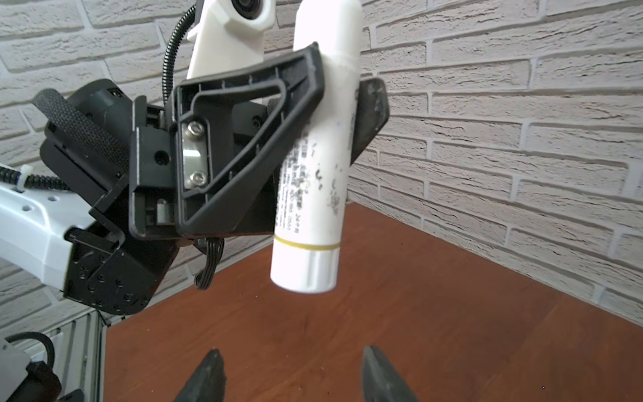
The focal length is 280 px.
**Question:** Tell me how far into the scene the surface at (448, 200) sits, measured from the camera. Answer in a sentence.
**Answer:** That's 66.7 cm.

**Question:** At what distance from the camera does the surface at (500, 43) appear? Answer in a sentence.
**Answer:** It's about 49.3 cm away.

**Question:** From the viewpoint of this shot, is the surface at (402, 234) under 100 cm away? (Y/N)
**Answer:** Y

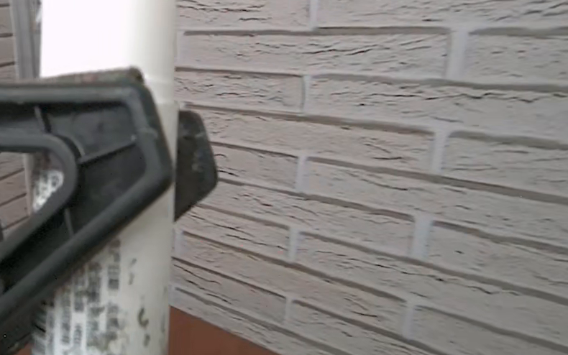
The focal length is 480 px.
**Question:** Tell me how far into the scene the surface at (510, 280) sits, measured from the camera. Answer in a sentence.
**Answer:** That's 60.6 cm.

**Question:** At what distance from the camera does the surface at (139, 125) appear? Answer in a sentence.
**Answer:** It's about 6.4 cm away.

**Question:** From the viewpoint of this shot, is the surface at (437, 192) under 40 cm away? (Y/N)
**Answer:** N

